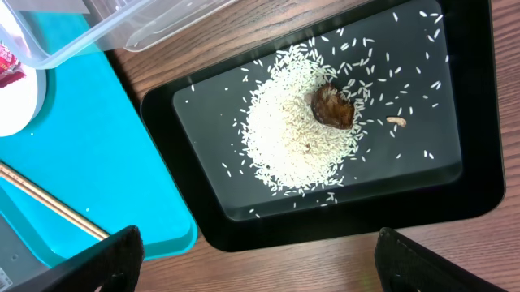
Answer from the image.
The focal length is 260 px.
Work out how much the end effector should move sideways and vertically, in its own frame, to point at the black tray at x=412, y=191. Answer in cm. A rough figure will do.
15 cm right and 8 cm down.
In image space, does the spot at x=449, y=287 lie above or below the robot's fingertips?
Below.
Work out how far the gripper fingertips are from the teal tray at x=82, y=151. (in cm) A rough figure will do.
32 cm.
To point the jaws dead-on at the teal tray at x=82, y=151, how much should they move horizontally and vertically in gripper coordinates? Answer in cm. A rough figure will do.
22 cm left and 7 cm down.
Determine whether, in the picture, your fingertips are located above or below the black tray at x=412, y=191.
Below.
